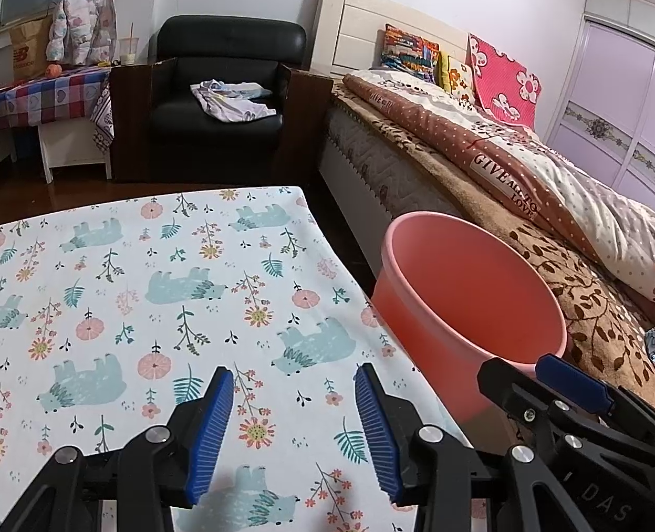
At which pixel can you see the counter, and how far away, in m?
[92, 280], 0.215 m

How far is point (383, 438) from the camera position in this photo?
80 mm

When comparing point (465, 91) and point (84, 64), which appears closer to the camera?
point (84, 64)

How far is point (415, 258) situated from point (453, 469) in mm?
338

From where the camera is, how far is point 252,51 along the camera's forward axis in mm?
1389

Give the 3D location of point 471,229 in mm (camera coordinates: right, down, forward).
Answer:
(183, -48, 379)

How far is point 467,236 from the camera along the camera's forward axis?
1.254 ft

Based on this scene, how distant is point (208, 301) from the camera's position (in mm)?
235

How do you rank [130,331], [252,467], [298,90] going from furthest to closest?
1. [298,90]
2. [130,331]
3. [252,467]

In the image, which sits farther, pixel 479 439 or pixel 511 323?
pixel 479 439

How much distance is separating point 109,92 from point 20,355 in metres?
1.26

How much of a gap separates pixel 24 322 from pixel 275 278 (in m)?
0.22

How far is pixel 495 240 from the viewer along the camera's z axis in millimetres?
373

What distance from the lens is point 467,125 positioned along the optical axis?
72.7cm

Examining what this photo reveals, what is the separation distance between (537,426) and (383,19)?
6.738ft

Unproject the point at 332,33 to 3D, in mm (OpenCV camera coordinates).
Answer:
(64, -1311, 1477)

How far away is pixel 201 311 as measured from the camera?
22.6 centimetres

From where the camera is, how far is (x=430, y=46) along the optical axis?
155.7 centimetres
